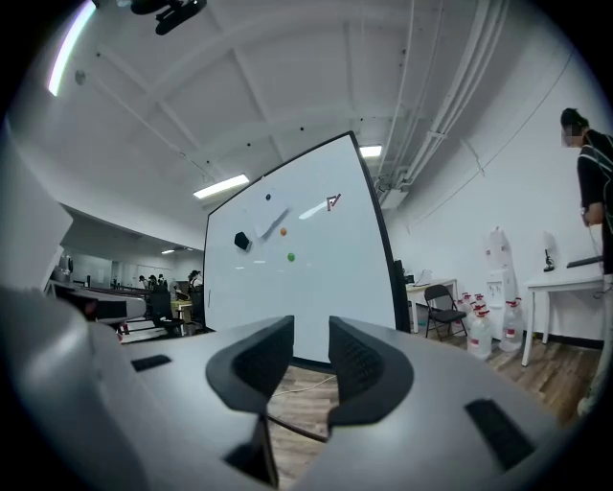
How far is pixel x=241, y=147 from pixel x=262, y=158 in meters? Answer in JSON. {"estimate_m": 0.56}
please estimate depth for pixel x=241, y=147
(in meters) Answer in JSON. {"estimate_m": 2.57}
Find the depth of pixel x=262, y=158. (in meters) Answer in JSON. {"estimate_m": 3.00}
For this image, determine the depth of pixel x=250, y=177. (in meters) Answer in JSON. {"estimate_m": 3.51}
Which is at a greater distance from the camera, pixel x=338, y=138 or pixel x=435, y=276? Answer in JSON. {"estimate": "pixel x=435, y=276"}
